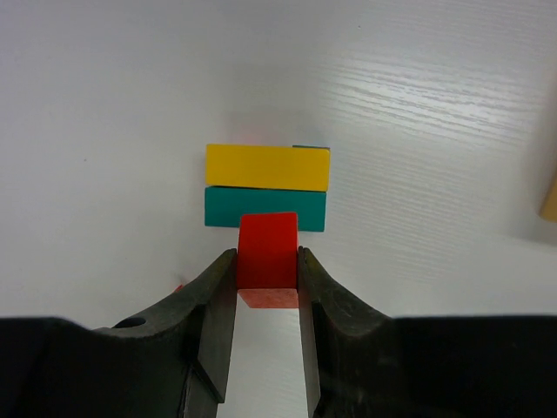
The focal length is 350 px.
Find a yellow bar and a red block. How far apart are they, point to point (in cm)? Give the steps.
Yellow bar: pixel (235, 165), depth ≈ 20.9 cm
Red block: pixel (267, 246), depth ≈ 15.2 cm
Gap across the image ≈ 4.8 cm
Depth gap = 20.9 - 15.2 = 5.7 cm
Distance = √(gap across the image² + depth gap²) = √(4.8² + 5.7²) = 7.5 cm
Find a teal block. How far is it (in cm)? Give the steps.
Location: (227, 204)
Edge pixels: (205, 205), (325, 212)
Span in the image = √((325 - 205)² + (212 - 205)²) = 120 px
Actual span ≈ 7.4 cm
Depth = focal length · actual span / span in the image = 350 · 7.4 / 120 = 21.6 cm
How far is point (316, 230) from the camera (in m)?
0.21
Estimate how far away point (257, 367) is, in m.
0.28
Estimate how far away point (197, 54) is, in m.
0.25
